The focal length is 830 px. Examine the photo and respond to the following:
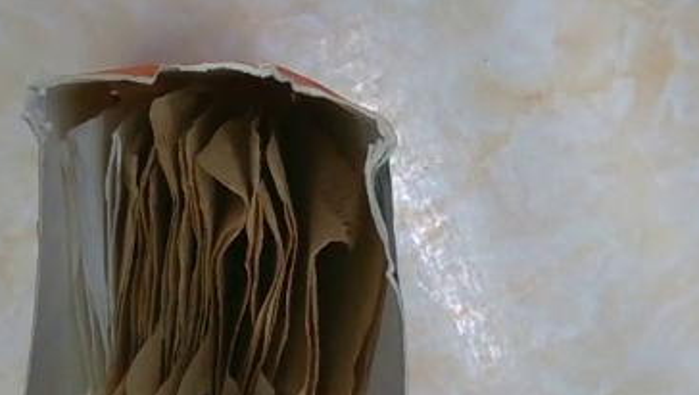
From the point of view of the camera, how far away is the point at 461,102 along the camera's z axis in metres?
0.26

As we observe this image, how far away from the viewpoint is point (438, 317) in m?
0.27

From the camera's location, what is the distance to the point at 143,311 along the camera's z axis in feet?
0.49

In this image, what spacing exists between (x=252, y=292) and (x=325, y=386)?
2.5 centimetres

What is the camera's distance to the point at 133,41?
0.24 metres

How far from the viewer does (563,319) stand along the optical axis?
277mm

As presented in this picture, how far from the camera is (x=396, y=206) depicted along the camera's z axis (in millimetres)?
261

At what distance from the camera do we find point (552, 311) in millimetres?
276

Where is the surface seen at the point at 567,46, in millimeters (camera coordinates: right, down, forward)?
(65, -44, 263)

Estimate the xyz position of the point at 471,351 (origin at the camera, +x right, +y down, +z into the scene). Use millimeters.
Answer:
(39, 51, 273)

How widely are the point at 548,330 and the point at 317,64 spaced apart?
0.12m

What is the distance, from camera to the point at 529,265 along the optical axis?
27.2cm

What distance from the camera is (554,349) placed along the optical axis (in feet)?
0.91

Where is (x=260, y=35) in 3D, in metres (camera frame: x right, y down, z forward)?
(-0.027, -0.046, 0.247)
